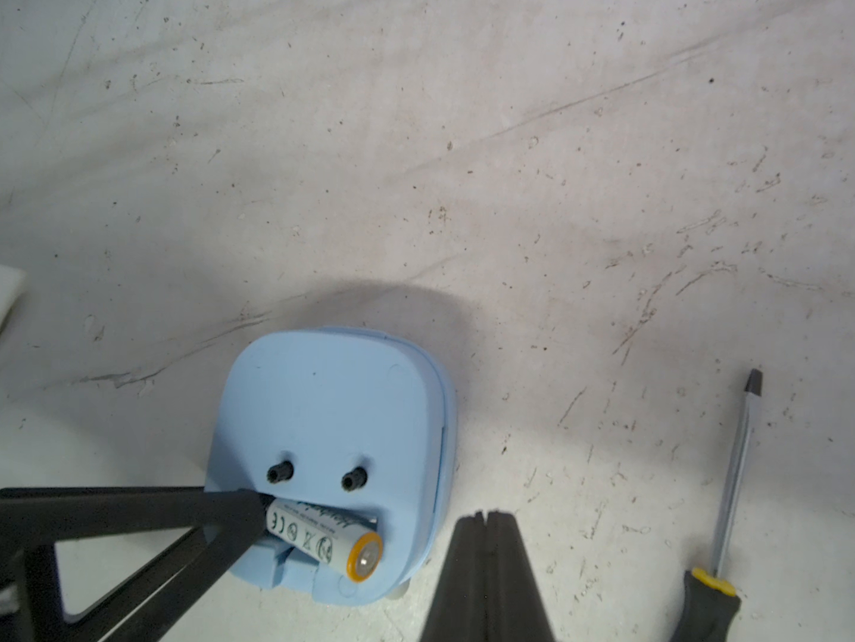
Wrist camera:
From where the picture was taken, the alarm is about 14.9 cm away.
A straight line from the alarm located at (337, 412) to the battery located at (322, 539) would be 4.0 cm long.
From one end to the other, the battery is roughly 4.6 cm.
